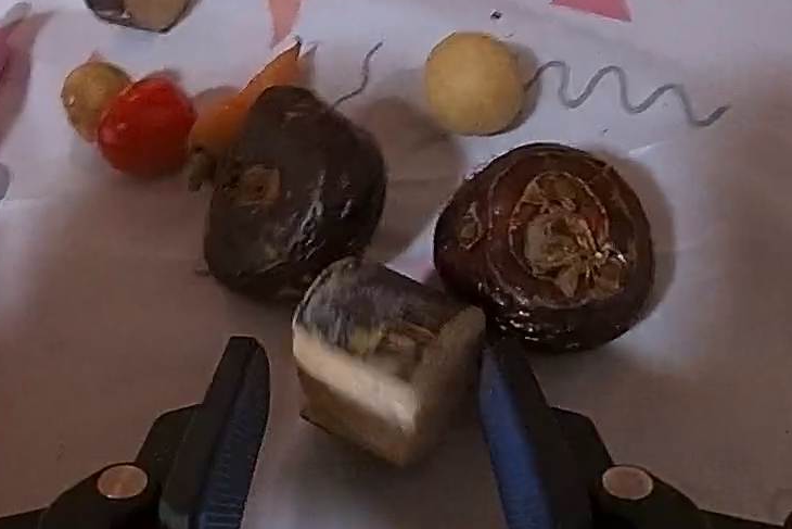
Query: In terms of distance from the camera, is the pale ball closer or farther than the pale cut chunk?
Options: farther | closer
Result: farther
Query: To reach the pale cut chunk in this image, which way should the pale ball go vertically?
Options: up | down
Result: down
Query: I'm curious, is the pale ball wider than 2 inches?
Options: No | Yes
Result: No
Query: how far and which way, in camera directions (left/right, up/down, forward/back), is the pale cut chunk at (382, 361) from the red tomato at (145, 127)?
Options: 2.6 inches left, 1.7 inches down, 3.0 inches back | 2.6 inches right, 1.7 inches down, 3.0 inches back | 2.6 inches right, 1.7 inches up, 3.0 inches back | 2.6 inches left, 1.7 inches up, 3.0 inches back
Result: 2.6 inches right, 1.7 inches down, 3.0 inches back
